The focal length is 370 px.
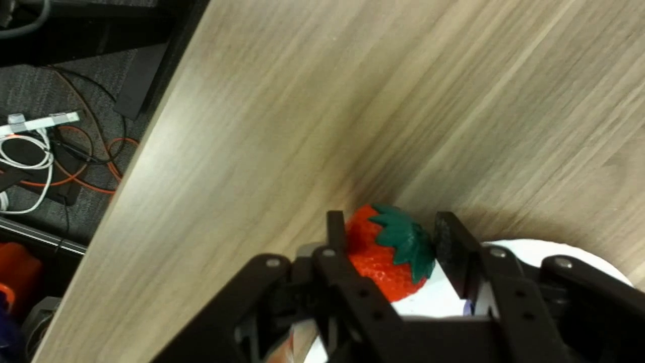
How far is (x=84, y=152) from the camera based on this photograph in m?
1.267

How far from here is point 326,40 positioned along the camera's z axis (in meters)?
0.163

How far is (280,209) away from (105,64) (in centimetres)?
123.5

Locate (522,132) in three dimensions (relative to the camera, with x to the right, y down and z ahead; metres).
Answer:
(0.100, -0.026, 0.186)

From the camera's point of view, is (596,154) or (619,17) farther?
(596,154)

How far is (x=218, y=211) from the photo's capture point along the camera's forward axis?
0.195 meters

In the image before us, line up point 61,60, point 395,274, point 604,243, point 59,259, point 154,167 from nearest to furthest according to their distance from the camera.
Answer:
point 395,274 < point 154,167 < point 604,243 < point 61,60 < point 59,259

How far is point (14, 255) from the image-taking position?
120.0cm

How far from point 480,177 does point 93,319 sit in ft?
0.774

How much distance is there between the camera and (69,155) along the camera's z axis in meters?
1.268

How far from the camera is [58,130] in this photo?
1.232 metres

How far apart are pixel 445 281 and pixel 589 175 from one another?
97mm

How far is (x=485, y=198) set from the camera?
0.201 m

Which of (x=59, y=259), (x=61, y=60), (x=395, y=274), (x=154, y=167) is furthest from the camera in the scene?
(x=59, y=259)

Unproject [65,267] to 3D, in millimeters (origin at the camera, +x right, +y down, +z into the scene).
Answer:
(-919, 298, 1312)

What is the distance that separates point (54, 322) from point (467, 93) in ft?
0.861

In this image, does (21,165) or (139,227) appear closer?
(139,227)

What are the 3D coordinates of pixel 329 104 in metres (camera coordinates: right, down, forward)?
(0.003, -0.037, 0.175)

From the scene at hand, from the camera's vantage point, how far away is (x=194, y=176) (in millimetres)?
186

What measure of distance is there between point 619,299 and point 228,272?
0.575ft

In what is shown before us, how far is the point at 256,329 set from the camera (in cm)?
9.9

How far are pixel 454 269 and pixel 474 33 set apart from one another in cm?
10.4
